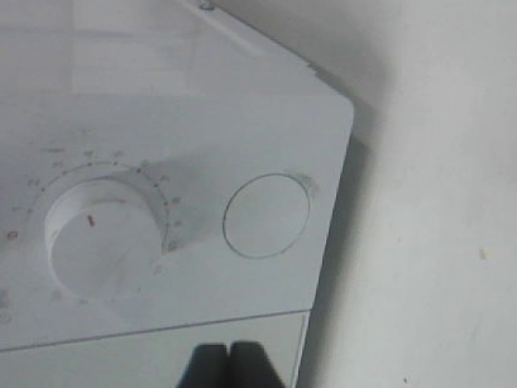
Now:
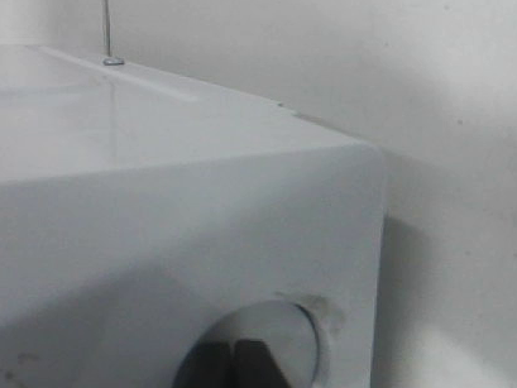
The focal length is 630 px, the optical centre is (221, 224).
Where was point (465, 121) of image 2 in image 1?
[400, 92]
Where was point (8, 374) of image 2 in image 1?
[156, 184]
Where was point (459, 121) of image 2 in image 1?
[397, 91]
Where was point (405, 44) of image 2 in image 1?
[381, 41]
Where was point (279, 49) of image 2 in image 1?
[316, 23]
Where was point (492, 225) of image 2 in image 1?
[402, 149]
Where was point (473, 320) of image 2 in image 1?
[386, 198]
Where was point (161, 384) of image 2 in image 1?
[221, 203]
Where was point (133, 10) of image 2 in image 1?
out of view
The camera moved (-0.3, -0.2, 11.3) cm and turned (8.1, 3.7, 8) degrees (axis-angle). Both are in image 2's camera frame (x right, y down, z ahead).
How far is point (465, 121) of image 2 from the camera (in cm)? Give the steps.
Match in image 1: (400, 92)
Lens distortion: small
Corrected for the turn = (400, 92) rotated by (-8.1, -3.7, -8) degrees = (340, 164)
Disparity in x = 340 - 465 = -125 px
Pixels from centre = 340 - 221 = 119 px
Depth = (focal length × move right - pixels from centre × move ahead) / disparity = (630 × (-0.3) - 119 × 11.3) / (-125) = (-189 - 1344.7) / (-125) = -1533.7 / (-125) = 12.3 cm
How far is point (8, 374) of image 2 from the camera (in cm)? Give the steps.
Match in image 1: (156, 184)
Lens distortion: small
Corrected for the turn = (156, 184) rotated by (-8.1, -3.7, -8) degrees = (116, 285)
Disparity in x = 116 - 8 = 108 px
Pixels from centre = 116 - 221 = -105 px
Depth = (focal length × move right - pixels from centre × move ahead) / disparity = (630 × (-0.3) - (-105) × 11.3) / 108 = (-189 - (-1186.5)) / 108 = 997.5 / 108 = 9.2 cm
